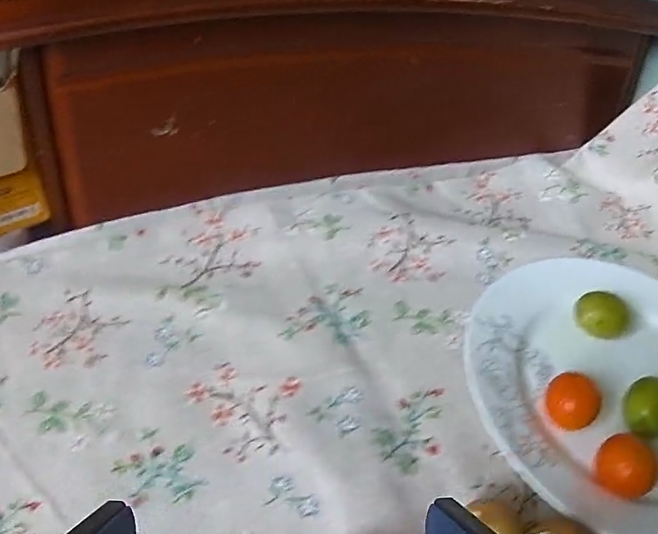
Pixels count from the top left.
What's the depth of the spot at pixel [332, 423] in this frame?
29.0 cm
which of the spot at pixel [45, 368] and the spot at pixel [174, 124] does the camera see from farther away
The spot at pixel [174, 124]
Checking: how far is the spot at pixel [382, 313] from my camera right now?
35.2 cm
If you measured from the camera, would the spot at pixel [27, 443] or the spot at pixel [380, 141] be closer?
The spot at pixel [27, 443]
quick q: the spot at pixel [251, 268] under 90 cm from the cam?
Yes
What's the distance between the spot at pixel [174, 124] and the spot at pixel [27, 443]?
19.7 cm
